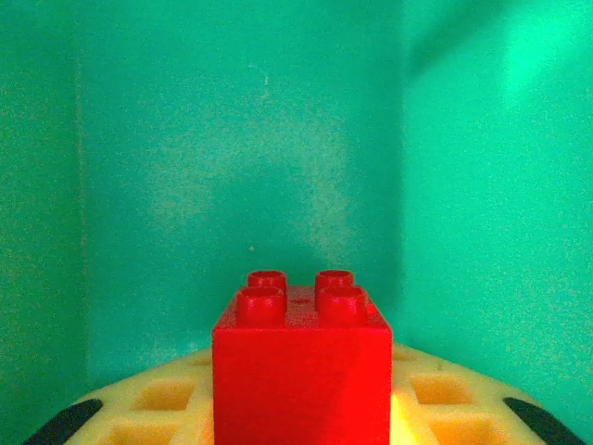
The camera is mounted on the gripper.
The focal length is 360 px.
closer: the red lego at [301, 366] or the green bin at [242, 139]:
red lego
the red lego at [301, 366] to the spot at [193, 216] straight line (inches):
2.5
the spot at [193, 216] z distance from camera (inches):
4.2
point-to-point distance the spot at [209, 130]–the green bin at [242, 139] (inches):
0.4
